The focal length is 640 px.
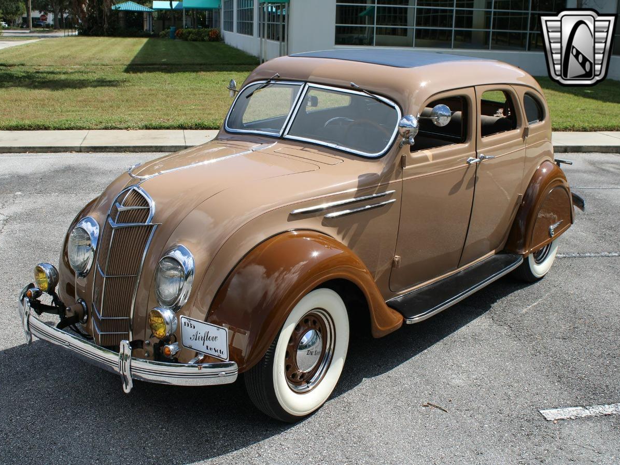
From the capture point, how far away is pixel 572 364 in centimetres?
433

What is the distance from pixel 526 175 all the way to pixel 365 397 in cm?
252

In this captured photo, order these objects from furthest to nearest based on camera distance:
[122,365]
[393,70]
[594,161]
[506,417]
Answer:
[594,161], [393,70], [506,417], [122,365]

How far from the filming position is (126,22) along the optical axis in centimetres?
5990

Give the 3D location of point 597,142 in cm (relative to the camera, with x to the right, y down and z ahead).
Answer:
(535, -168, 1191)

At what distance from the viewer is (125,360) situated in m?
3.10

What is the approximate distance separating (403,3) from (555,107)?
8262 millimetres

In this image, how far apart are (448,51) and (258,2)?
8571 millimetres

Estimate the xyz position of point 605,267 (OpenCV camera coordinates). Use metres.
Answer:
(2.82, 0.34, 6.11)

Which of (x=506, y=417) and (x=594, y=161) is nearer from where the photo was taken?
(x=506, y=417)

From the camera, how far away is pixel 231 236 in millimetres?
3289

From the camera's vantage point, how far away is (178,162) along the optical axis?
405cm

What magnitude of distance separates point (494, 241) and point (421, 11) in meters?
18.7

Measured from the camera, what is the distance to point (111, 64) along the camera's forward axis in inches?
935

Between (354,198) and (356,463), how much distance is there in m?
1.49

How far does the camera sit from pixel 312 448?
3352 millimetres

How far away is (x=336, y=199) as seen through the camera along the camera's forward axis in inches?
146

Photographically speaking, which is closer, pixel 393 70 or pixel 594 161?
pixel 393 70

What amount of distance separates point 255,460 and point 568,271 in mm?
3975

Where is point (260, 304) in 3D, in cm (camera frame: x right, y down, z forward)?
(-25, 35, 315)

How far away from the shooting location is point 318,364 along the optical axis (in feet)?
12.2

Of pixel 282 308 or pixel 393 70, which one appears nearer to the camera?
pixel 282 308

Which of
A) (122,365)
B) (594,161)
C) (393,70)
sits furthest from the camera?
(594,161)
